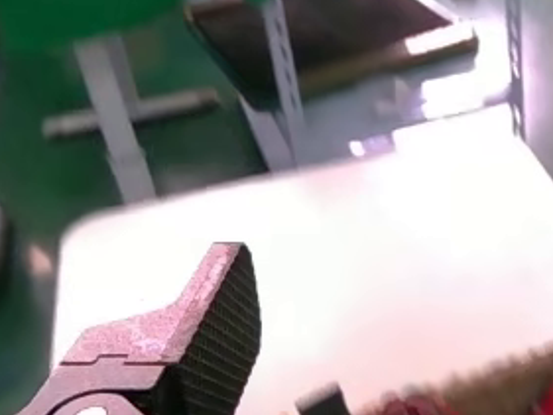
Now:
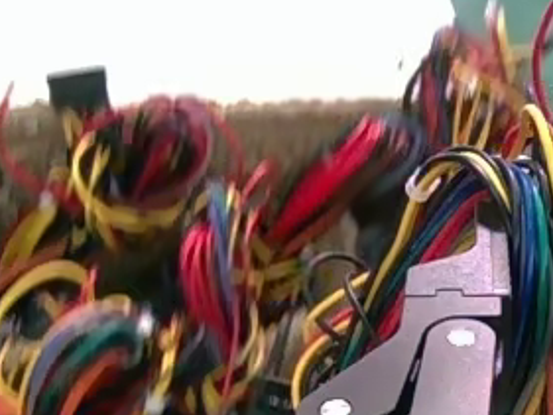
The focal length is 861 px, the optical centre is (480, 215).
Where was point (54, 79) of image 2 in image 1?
[303, 409]
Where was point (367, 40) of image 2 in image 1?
[531, 290]
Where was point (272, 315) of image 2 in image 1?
out of view
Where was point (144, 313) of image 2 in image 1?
out of view
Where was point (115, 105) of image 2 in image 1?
out of view
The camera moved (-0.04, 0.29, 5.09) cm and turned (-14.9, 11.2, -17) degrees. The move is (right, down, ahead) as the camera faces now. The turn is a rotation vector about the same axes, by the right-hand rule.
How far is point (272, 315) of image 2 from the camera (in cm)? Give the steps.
Same point in image 1: out of view, so can't triangulate
Depth: about 35.2 cm
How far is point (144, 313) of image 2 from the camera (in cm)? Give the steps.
Same point in image 1: out of view, so can't triangulate
Depth: about 28.9 cm
